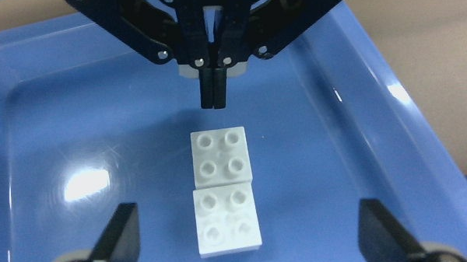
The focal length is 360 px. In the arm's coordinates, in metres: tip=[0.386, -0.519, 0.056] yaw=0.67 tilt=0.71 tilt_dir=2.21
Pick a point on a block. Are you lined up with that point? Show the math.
Block: pixel (227, 225)
Where the gripper would land if it went straight down: (241, 227)
Gap right in the picture: about -0.008 m
Gap up in the picture: about 0.001 m
Picture right, in the arm's axes = (cos(yaw), sin(yaw)) = (cos(0.67), sin(0.67)) = (0.784, 0.621)
Picture up, in the arm's axes = (-sin(yaw), cos(yaw)) = (-0.621, 0.784)
Move = gap right * picture right + gap up * picture up = -0.008 * (0.784, 0.621) + 0.001 * (-0.621, 0.784) = (-0.007, -0.004) m
New position = tip + move = (0.386, -0.519) + (-0.007, -0.004) = (0.379, -0.523) m
Distance to move = sqrt((-0.007)^2 + (-0.004)^2) = 0.008 m
Lined up (within 0.02 m)? 0.008 < 0.02, so yes
